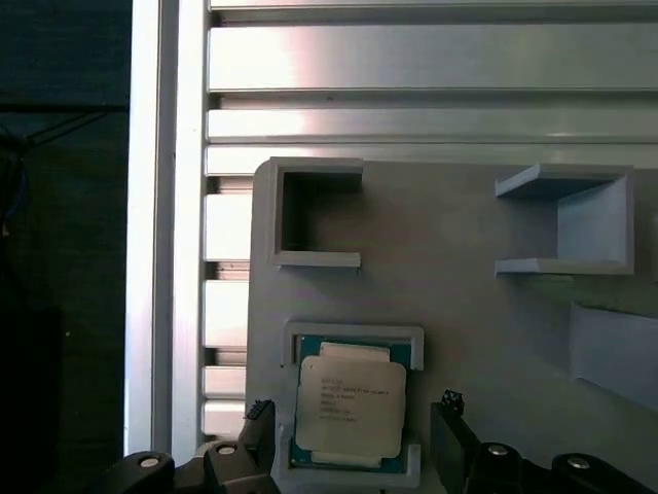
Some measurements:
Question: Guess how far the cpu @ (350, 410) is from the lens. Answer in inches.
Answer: 6.4 inches.

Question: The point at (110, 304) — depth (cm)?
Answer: About 103.9 centimetres.

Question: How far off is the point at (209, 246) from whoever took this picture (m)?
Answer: Looks like 0.191 metres.

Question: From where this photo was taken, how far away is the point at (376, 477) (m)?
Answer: That's 0.166 metres.

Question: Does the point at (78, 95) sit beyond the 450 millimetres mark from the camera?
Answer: Yes.

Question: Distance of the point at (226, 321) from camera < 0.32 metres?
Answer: Yes.

